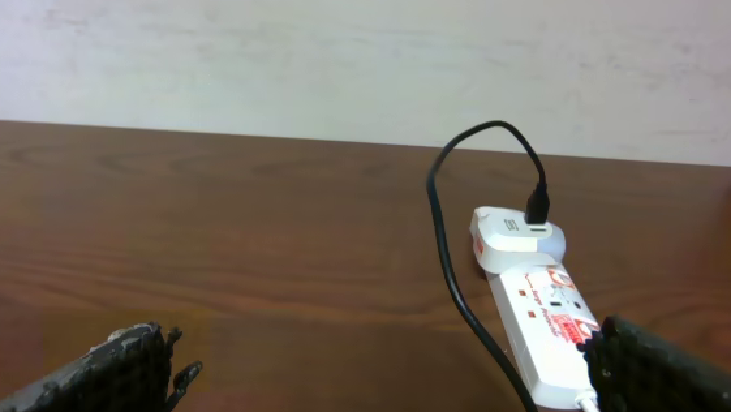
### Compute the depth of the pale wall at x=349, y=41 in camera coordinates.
I'd estimate 0.554 m.

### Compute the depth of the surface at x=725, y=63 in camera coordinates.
I'd estimate 0.559 m.

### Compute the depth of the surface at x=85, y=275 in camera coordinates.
I'd estimate 0.355 m.

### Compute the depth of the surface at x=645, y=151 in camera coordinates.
I'd estimate 0.628 m.

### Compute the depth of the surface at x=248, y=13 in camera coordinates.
I'd estimate 0.538 m.

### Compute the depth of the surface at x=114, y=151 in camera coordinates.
I'd estimate 0.559 m.

